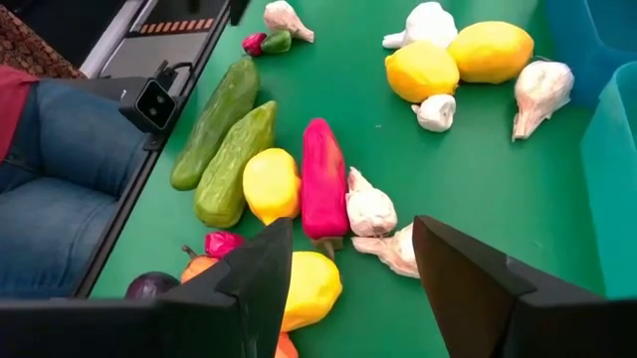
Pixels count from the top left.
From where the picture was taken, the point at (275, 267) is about 83 millimetres away.
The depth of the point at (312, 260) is 221 millimetres.
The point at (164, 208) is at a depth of 322 millimetres.
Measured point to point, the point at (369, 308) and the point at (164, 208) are 220 millimetres apart.
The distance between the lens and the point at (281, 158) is 268 millimetres.
